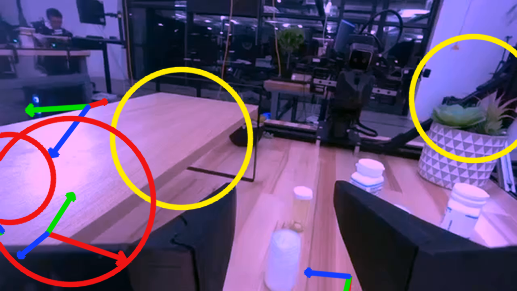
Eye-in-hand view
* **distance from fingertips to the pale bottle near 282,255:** 18 cm
